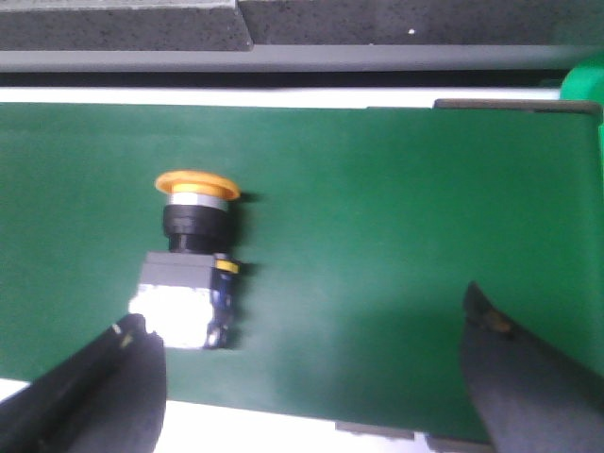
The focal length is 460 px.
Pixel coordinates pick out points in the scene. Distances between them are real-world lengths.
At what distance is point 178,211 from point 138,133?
0.073 meters

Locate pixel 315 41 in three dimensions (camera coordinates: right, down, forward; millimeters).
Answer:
(9, -99, 265)

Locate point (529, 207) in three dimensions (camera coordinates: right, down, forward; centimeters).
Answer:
(10.5, -0.4, 21.3)

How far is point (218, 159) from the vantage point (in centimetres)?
24.1

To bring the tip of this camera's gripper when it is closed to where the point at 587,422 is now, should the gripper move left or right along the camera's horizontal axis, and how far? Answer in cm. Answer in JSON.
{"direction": "right", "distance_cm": 3.9}

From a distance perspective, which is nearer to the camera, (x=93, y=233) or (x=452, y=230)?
(x=452, y=230)

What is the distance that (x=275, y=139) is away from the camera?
0.786 ft

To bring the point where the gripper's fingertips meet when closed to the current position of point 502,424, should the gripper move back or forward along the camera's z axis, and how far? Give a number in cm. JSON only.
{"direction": "back", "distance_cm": 2.1}

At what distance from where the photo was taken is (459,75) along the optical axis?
29.9 centimetres

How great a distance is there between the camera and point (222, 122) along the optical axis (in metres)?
0.246

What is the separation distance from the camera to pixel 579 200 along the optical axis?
211 mm

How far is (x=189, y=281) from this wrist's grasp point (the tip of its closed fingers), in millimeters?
92

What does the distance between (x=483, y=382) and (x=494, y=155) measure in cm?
14.5

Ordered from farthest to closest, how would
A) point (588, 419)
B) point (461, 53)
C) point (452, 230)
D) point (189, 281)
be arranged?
1. point (461, 53)
2. point (452, 230)
3. point (189, 281)
4. point (588, 419)

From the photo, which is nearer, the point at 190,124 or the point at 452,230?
the point at 452,230

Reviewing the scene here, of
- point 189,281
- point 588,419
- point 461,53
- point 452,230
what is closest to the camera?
point 588,419

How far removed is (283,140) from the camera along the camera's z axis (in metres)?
0.239

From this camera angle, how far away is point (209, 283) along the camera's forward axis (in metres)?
0.194

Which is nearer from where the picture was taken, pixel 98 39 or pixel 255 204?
pixel 255 204

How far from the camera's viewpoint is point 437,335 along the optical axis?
0.667ft

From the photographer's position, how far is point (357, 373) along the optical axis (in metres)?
0.203

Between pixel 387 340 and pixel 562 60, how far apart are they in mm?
190

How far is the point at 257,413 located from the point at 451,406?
0.273 feet

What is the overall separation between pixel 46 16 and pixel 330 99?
0.172m

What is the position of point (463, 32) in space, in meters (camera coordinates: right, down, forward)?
(0.086, -0.096, 0.246)

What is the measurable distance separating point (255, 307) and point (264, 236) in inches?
1.34

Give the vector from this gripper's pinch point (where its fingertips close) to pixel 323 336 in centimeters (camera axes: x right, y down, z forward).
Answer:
(0.8, 2.3, 9.3)
